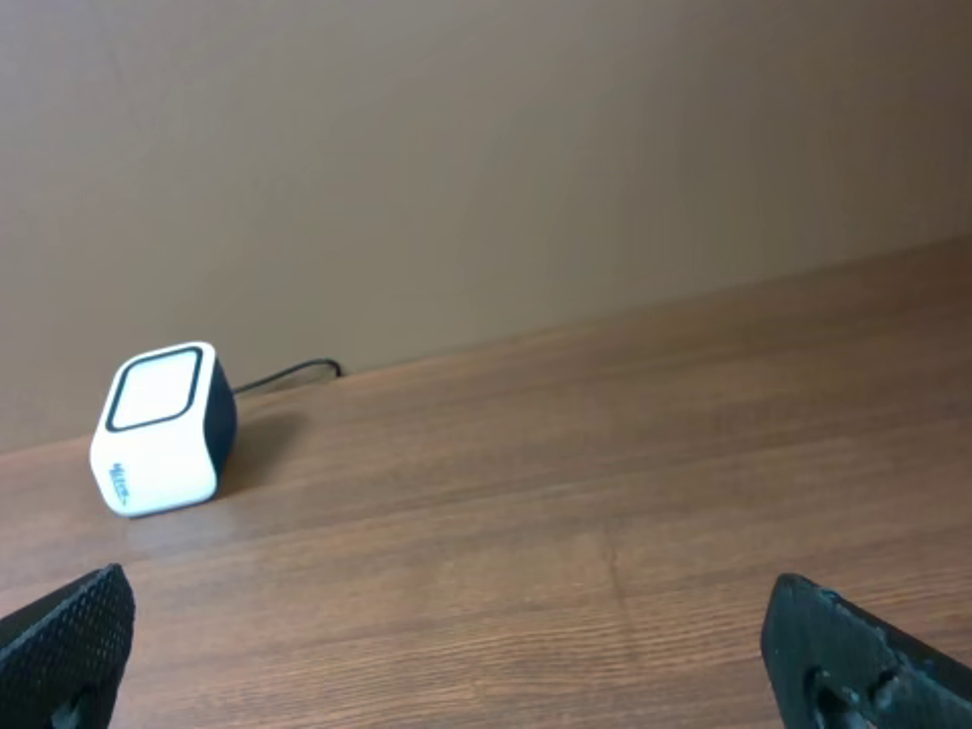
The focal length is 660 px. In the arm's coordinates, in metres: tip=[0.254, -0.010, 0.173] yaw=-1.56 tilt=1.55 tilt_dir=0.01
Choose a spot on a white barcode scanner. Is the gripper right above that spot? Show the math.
White barcode scanner: pixel (163, 432)
Spot straight below the gripper: below the image
Error right in the image ≈ -0.244 m
Error up in the image ≈ 0.339 m
Image right, in the arm's axes = (cos(yaw), sin(yaw)) = (cos(-1.56), sin(-1.56)) = (0.011, -1.000)
Image up, in the arm's axes = (-sin(yaw), cos(yaw)) = (1.000, 0.011)
Move = error right × image right + error up × image up = -0.244 × (0.011, -1.000) + 0.339 × (1.000, 0.011) = (0.336, 0.248) m
Goal = tip + move = (0.254, -0.010) + (0.336, 0.248) = (0.590, 0.238) m
Length of the move = √(0.336² + 0.248²) = 0.418 m
Lined up (within 0.02 m)? 0.418 ≥ 0.02, so no
